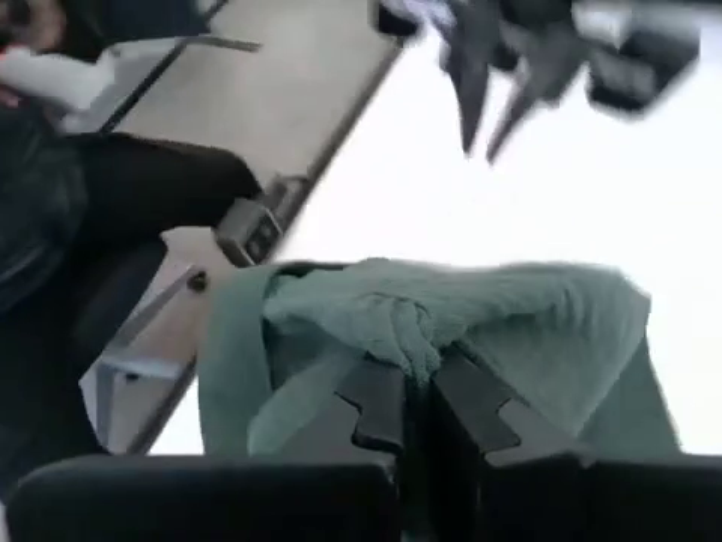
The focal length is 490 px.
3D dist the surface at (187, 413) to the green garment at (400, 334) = 33.2 cm.
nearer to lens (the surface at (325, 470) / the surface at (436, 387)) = The surface at (325, 470).
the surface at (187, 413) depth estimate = 37.6 cm.
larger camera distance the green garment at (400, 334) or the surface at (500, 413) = The green garment at (400, 334).
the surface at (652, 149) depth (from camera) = 44.3 cm.
